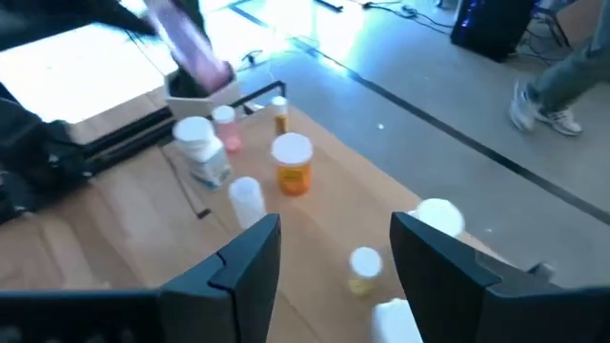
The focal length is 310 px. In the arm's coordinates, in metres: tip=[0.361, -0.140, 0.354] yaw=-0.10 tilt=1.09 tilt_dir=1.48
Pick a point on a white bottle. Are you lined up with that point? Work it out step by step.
White bottle: pixel (200, 144)
Going straight down, the gripper lands: below the picture
Gap right in the picture: about -0.131 m
Gap up in the picture: about 0.181 m
Picture right, in the arm's axes = (cos(yaw), sin(yaw)) = (cos(-0.10), sin(-0.10)) = (0.995, -0.100)
Picture up, in the arm's axes = (-sin(yaw), cos(yaw)) = (0.100, 0.995)
Move = gap right * picture right + gap up * picture up = -0.131 * (0.995, -0.100) + 0.181 * (0.100, 0.995) = (-0.112, 0.193) m
Target = tip + move = (0.361, -0.140) + (-0.112, 0.193) = (0.249, 0.053) m
Length of the move = sqrt((-0.112)^2 + 0.193^2) = 0.223 m
Lined up (within 0.02 m)? 0.223 >= 0.02, so no
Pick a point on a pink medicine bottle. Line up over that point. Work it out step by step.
Pink medicine bottle: pixel (223, 113)
Going straight down, the gripper lands: below the picture
Gap right in the picture: about -0.121 m
Gap up in the picture: about 0.248 m
Picture right, in the arm's axes = (cos(yaw), sin(yaw)) = (cos(-0.10), sin(-0.10)) = (0.995, -0.100)
Picture up, in the arm's axes = (-sin(yaw), cos(yaw)) = (0.100, 0.995)
Move = gap right * picture right + gap up * picture up = -0.121 * (0.995, -0.100) + 0.248 * (0.100, 0.995) = (-0.096, 0.259) m
Target = tip + move = (0.361, -0.140) + (-0.096, 0.259) = (0.265, 0.119) m
Length of the move = sqrt((-0.096)^2 + 0.259^2) = 0.276 m
Already lined up (within 0.02 m)? 0.276 >= 0.02, so no
